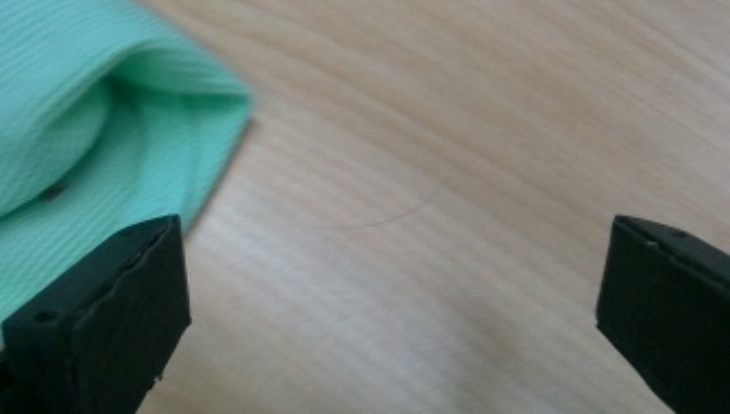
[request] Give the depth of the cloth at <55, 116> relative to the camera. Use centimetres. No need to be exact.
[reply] 12
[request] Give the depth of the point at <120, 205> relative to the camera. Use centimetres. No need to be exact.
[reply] 13
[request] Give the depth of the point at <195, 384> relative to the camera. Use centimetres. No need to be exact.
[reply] 12
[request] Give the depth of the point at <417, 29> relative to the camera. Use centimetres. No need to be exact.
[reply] 17
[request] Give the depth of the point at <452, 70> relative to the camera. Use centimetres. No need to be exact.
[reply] 16
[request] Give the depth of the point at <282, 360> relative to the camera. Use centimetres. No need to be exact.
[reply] 12
